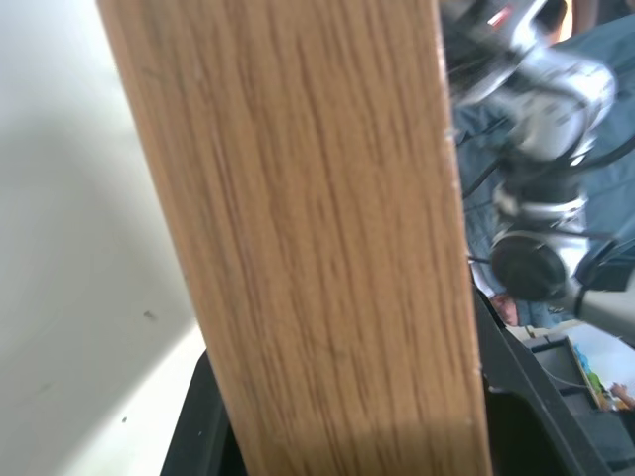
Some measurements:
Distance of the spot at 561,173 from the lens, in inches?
12.0
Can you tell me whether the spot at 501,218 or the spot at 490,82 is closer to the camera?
spot at 490,82
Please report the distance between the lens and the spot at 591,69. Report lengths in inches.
11.1
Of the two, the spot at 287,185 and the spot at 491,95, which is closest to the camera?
spot at 287,185
